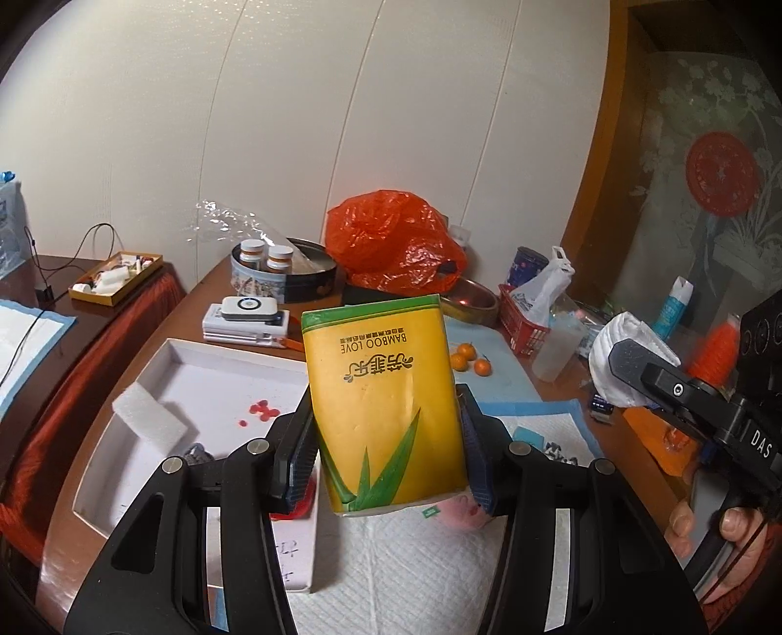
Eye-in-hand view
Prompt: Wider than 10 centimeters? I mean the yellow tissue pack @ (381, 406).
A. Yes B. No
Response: B

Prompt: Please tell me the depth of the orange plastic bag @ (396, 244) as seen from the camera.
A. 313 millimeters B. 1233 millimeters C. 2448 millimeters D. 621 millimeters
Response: D

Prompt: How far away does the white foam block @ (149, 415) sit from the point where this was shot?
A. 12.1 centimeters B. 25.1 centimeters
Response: B

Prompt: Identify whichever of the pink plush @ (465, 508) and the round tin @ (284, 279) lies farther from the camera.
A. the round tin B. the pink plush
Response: A

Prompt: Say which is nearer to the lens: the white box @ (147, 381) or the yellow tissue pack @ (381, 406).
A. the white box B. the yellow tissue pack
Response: B

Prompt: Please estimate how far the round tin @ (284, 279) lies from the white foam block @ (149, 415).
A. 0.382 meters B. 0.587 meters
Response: A

